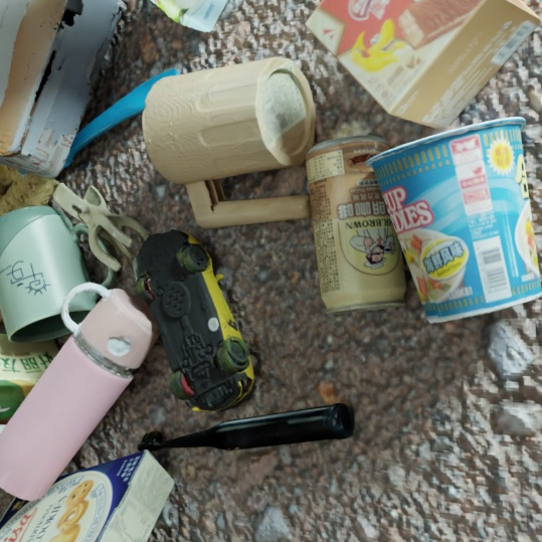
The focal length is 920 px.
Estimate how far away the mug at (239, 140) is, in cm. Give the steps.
Endpoints: (142, 133), (315, 133)
Physical size ≈ 13.0 cm
Size in pixels = 315 - 142 = 173 px
Depth = focal length · physical size / size in pixels = 920 · 13.0 / 173 = 69.1 cm
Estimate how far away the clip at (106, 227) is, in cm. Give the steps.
Endpoints: (54, 189), (134, 255)
Physical size ≈ 9.2 cm
Size in pixels = √((134 - 54)² + (255 - 189)²) = 104 px
Depth = focal length · physical size / size in pixels = 920 · 9.2 / 104 = 81.4 cm
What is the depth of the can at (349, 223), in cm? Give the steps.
Endpoints: (345, 137), (366, 309)
Physical size ≈ 11.9 cm
Size in pixels = √((366 - 345)² + (309 - 137)²) = 173 px
Depth = focal length · physical size / size in pixels = 920 · 11.9 / 173 = 63.3 cm
